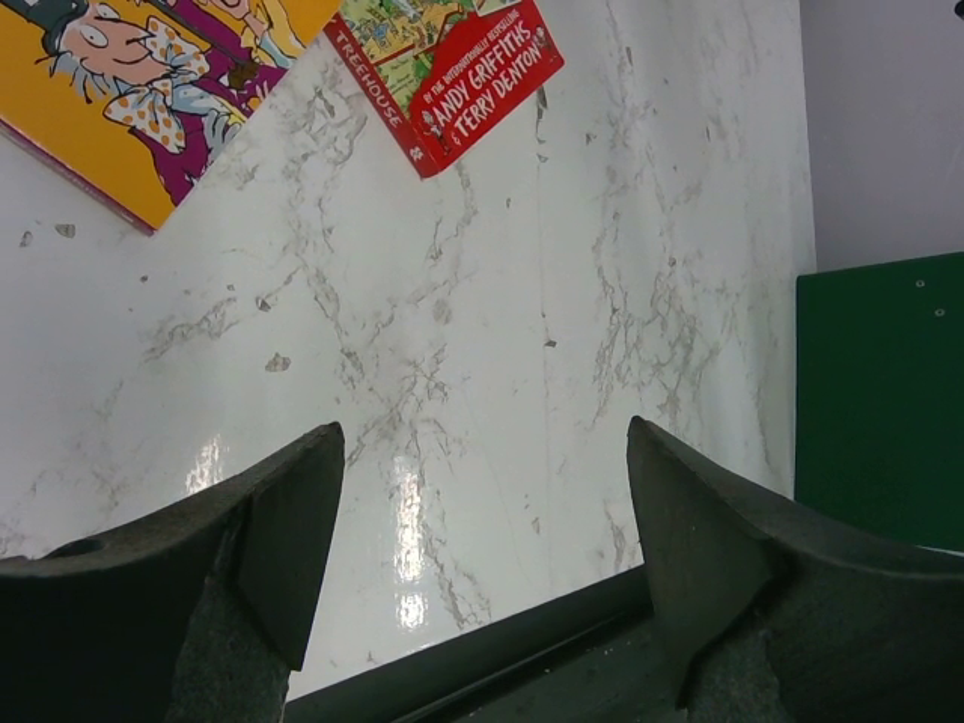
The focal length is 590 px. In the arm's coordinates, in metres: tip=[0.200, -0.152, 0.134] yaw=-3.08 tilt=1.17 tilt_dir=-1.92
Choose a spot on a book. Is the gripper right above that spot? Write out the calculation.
Book: pixel (443, 68)
Going straight down, the gripper lands at: (273, 438)
Error right in the image ≈ 0.069 m
Error up in the image ≈ 0.184 m
Image right, in the arm's axes = (cos(yaw), sin(yaw)) = (cos(-3.08), sin(-3.08)) = (-0.998, -0.062)
Image up, in the arm's axes = (-sin(yaw), cos(yaw)) = (0.062, -0.998)
Move = error right * image right + error up * image up = 0.069 * (-0.998, -0.062) + 0.184 * (0.062, -0.998) = (-0.057, -0.188) m
Target = tip + move = (0.200, -0.152) + (-0.057, -0.188) = (0.143, -0.340) m
Distance to move = sqrt((-0.057)^2 + (-0.188)^2) = 0.196 m
Lined up (within 0.02 m)? 0.196 >= 0.02, so no
